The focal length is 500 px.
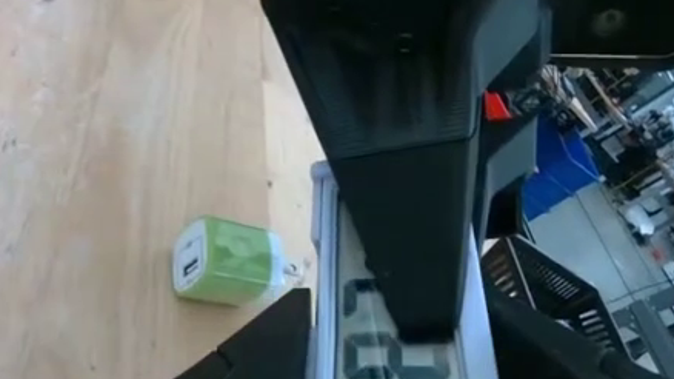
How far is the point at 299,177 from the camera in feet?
0.98

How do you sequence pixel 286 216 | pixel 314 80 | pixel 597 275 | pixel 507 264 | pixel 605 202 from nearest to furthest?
1. pixel 314 80
2. pixel 286 216
3. pixel 507 264
4. pixel 597 275
5. pixel 605 202

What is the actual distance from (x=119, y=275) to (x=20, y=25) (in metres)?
0.12

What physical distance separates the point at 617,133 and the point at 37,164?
18.769 feet

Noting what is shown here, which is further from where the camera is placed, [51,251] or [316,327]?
[51,251]

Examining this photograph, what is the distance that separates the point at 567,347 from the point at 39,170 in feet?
0.60

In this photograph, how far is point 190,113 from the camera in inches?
10.30

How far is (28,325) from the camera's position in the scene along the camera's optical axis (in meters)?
0.15

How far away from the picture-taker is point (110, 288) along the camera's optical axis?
0.576 feet

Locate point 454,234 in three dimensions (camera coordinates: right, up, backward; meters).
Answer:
(0.022, -0.008, -0.091)

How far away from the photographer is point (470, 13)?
0.10 meters

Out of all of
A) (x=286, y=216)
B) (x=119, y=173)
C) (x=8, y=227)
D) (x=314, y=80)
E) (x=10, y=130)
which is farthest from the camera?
(x=286, y=216)

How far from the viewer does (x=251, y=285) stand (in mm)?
191

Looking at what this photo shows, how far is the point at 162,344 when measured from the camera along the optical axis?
0.18m

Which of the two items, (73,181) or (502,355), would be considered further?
(73,181)

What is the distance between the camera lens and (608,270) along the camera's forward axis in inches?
147.97

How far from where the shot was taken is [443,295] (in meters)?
0.09

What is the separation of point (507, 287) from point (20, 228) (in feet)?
0.89

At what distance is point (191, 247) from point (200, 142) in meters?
0.08

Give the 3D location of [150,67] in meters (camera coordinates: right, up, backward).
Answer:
(-0.095, 0.062, -0.260)

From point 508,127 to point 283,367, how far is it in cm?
11.0

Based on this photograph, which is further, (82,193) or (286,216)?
(286,216)

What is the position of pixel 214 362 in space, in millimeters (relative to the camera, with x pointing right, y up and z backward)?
(-17, -25, -70)
